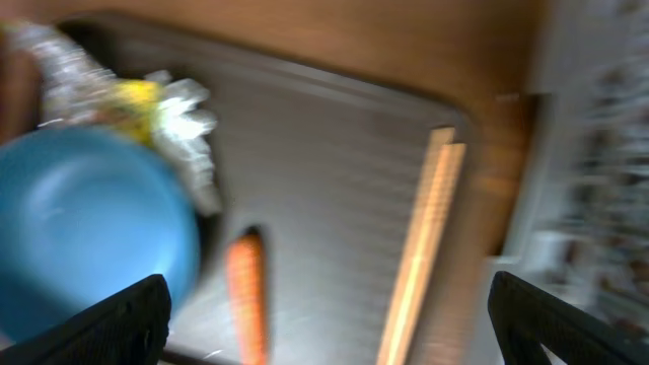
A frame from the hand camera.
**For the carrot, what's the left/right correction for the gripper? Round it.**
7 centimetres left

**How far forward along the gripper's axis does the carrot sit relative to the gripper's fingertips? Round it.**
Approximately 16 centimetres

